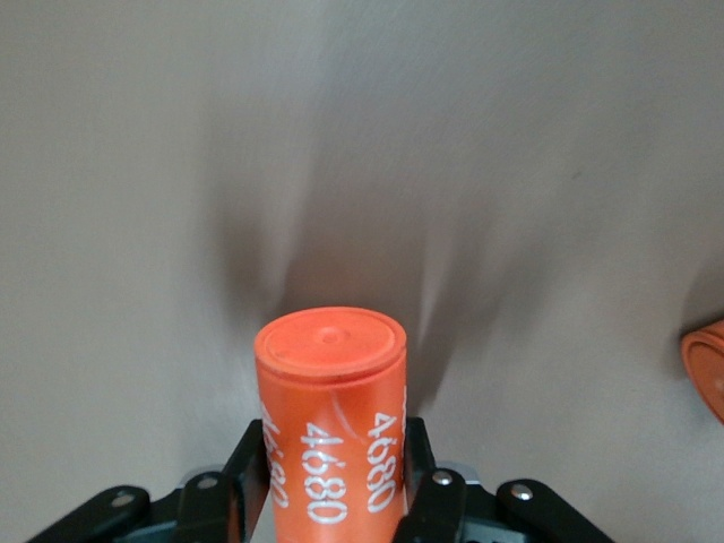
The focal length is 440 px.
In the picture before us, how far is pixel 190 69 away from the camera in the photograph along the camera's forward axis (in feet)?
0.43

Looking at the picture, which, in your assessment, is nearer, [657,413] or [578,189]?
[578,189]

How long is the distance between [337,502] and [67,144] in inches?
5.42

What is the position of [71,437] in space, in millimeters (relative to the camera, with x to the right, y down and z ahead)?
(-117, 64, 173)

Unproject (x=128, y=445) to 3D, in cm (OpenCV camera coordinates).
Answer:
(-9.5, 6.8, 17.5)

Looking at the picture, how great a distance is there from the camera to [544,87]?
135 millimetres

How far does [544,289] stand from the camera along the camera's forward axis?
6.12 inches

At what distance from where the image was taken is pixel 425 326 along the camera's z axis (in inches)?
6.29

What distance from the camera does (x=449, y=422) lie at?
172mm

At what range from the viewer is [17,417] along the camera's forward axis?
0.558ft

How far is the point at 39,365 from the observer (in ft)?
0.54

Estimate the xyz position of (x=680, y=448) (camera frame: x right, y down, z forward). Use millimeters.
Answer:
(128, 70, 177)

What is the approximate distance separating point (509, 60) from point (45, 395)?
204mm

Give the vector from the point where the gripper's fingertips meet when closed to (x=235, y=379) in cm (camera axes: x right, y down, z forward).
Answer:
(-3.9, -2.3, 0.1)

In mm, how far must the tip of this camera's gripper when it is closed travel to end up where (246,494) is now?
47

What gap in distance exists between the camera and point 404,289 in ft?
0.51

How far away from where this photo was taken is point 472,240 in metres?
0.15

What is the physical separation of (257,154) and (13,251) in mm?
92

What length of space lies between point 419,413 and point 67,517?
0.375ft

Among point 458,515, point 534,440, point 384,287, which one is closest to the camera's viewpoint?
point 458,515

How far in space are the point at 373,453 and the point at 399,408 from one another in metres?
0.01

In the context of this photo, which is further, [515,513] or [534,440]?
[534,440]

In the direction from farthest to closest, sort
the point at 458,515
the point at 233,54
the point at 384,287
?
the point at 384,287, the point at 233,54, the point at 458,515

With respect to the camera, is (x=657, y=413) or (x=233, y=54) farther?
(x=657, y=413)

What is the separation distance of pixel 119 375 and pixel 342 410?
0.335ft

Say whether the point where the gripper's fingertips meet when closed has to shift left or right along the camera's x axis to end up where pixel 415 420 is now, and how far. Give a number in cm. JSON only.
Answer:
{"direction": "right", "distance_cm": 2.8}

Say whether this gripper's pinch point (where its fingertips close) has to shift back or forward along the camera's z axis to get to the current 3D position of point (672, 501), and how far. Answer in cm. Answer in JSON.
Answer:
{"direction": "forward", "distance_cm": 2.1}
